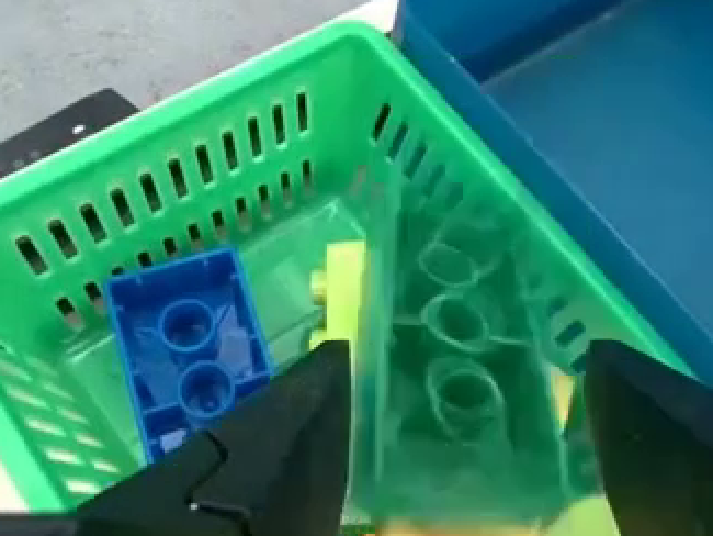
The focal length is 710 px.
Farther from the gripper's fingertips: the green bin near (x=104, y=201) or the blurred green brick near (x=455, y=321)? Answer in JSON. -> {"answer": "green bin"}
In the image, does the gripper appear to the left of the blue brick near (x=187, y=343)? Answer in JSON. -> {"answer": false}
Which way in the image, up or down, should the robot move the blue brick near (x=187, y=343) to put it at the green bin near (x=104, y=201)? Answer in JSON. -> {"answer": "up"}
